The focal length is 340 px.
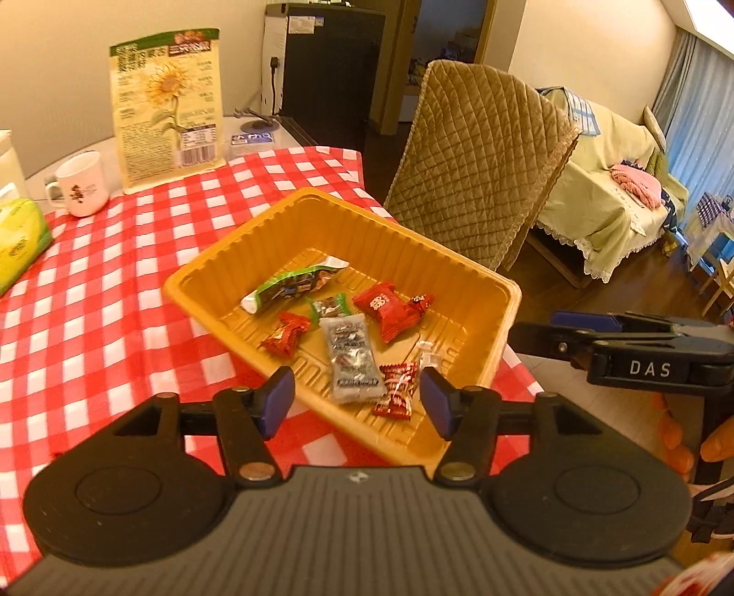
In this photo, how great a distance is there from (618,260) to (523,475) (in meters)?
1.86

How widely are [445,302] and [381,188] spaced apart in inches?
72.58

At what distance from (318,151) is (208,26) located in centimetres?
75.5

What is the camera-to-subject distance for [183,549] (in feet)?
0.12

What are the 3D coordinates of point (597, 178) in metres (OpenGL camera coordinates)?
(1.635, 0.765, -1.827)

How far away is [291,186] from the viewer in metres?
0.51

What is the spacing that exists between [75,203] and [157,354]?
0.33 m

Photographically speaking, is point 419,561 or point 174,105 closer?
point 419,561

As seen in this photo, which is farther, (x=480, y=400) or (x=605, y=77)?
(x=605, y=77)

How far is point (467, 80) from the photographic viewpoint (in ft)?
2.25

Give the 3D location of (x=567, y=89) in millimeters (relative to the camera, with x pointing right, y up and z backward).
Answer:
(1127, 1078, -1348)

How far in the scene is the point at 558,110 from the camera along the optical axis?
21.43 inches

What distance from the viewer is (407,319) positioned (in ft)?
1.09

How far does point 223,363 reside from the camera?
11.57 inches

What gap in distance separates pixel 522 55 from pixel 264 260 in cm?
188.8

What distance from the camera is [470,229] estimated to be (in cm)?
82.1

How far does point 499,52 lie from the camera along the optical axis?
1.43 meters

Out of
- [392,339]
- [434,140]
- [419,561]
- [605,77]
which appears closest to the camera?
[419,561]

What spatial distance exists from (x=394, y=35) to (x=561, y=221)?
1.84 metres

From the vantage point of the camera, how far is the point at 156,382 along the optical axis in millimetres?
265

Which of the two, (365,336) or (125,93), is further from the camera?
(125,93)

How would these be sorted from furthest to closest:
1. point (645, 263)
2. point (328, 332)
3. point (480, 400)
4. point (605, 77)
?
point (645, 263) → point (605, 77) → point (328, 332) → point (480, 400)

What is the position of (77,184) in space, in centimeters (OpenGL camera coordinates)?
(-41.9, 15.7, -36.5)
